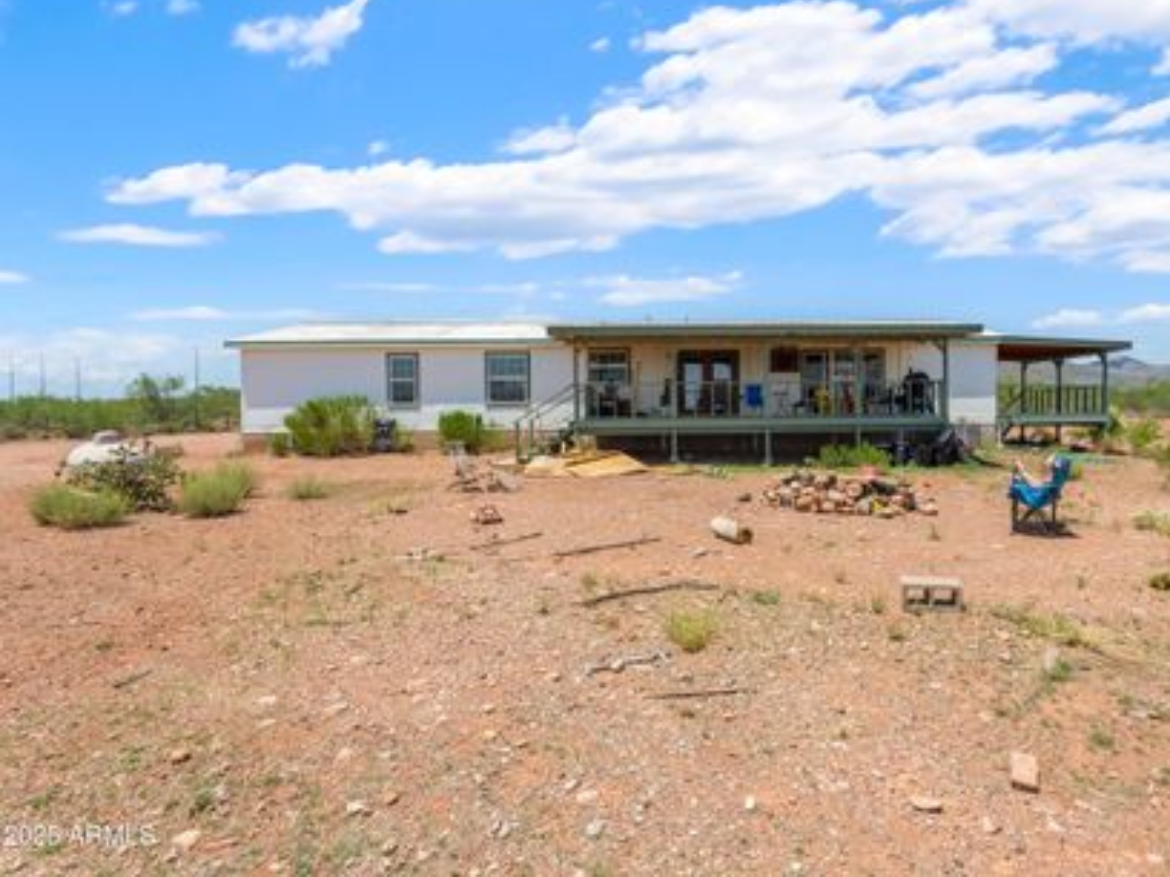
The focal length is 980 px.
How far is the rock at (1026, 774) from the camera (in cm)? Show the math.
Edge pixels: (1024, 752), (1024, 791)
Physical size ≈ 20.7 cm
Size in pixels = 791 − 752 = 39 px
Depth = focal length × physical size ÷ size in pixels = 980 × 20.7 ÷ 39 = 520.2 cm
